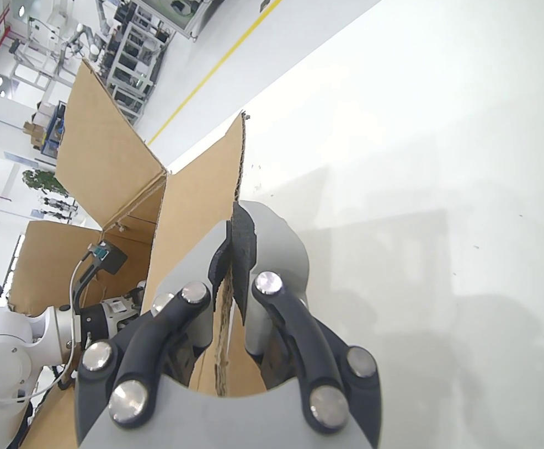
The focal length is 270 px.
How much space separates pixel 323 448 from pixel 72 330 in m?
0.393

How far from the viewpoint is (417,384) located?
0.192 m

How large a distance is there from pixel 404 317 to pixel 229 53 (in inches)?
102.55

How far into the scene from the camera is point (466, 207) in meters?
0.200

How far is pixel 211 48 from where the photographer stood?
2.613 metres

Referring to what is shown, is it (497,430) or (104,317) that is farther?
(104,317)

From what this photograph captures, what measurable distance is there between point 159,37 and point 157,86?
3.363ft

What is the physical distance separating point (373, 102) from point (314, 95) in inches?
3.86

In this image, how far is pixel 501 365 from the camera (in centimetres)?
16.4

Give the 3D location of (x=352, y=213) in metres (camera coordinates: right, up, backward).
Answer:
(0.076, 0.010, -0.268)

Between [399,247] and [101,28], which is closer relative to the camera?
[399,247]

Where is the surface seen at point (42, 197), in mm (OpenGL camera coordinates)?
(-5047, 585, -5094)

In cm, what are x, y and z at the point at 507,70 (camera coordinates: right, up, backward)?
(17.4, 11.3, -19.9)

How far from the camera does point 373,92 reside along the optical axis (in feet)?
0.935

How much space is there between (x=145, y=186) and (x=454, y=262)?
306mm

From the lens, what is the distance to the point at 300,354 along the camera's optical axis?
0.069 m

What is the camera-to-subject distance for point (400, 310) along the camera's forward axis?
0.215 metres

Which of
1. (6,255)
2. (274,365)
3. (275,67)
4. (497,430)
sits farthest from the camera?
(6,255)

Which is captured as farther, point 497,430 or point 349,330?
point 349,330

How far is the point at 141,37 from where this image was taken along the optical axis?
4157 millimetres

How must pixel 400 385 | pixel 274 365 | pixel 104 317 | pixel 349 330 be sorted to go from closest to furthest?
pixel 274 365 → pixel 400 385 → pixel 349 330 → pixel 104 317

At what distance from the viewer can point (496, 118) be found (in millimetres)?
198

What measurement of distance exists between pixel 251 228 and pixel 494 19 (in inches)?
10.67
